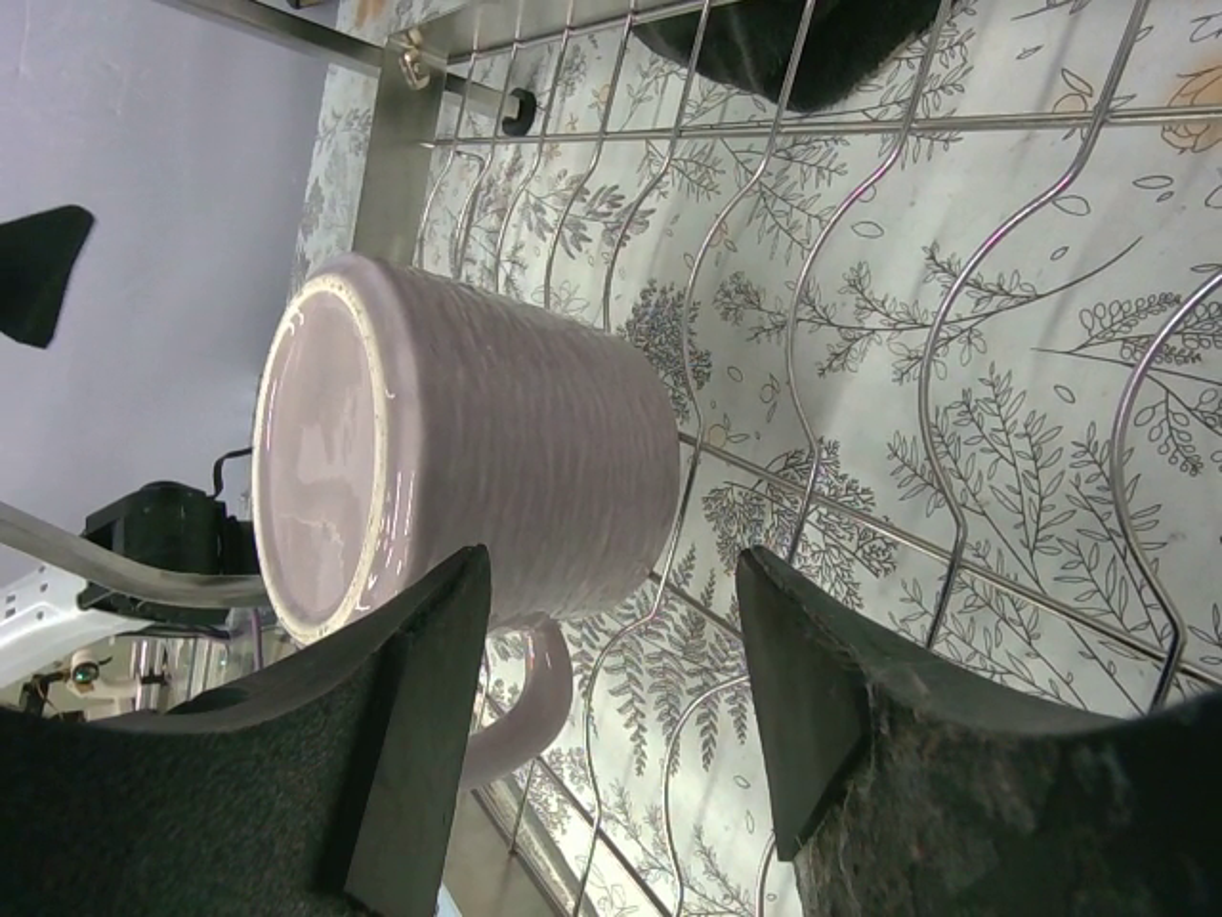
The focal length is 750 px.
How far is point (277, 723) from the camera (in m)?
0.064
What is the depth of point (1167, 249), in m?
0.159
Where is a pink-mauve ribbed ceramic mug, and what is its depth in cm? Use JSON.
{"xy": [440, 415], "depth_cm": 14.7}
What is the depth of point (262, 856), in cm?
6.0
